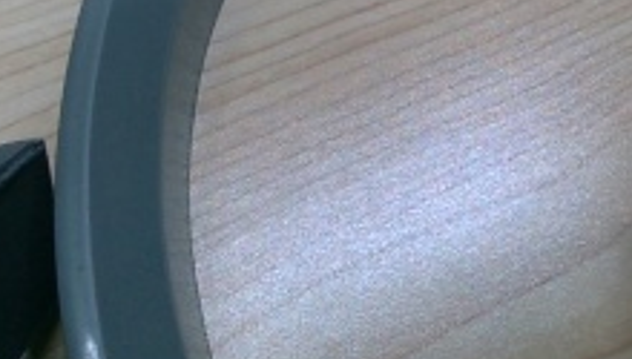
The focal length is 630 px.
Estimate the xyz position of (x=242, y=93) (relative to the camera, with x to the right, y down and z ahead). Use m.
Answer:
(-0.013, -0.015, 0.108)

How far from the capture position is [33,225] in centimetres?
8.0

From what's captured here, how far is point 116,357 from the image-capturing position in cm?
7.0

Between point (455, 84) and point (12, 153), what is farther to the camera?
point (455, 84)

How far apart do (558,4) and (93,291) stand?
95 mm

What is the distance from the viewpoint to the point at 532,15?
0.115 meters

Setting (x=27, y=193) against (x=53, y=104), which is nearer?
(x=27, y=193)

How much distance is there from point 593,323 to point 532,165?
27mm

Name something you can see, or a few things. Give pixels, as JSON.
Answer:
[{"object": "ring", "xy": [133, 196]}]

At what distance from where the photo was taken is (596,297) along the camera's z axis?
9.4 cm

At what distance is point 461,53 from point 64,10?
73 mm

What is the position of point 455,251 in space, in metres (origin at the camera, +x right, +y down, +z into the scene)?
(0.022, 0.011, 0.097)

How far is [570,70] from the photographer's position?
0.110m

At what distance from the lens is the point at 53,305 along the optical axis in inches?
3.34

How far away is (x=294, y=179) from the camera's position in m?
0.102

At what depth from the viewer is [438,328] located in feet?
0.304

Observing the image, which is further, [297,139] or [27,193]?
[297,139]

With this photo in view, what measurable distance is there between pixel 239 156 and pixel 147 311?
3.5 cm
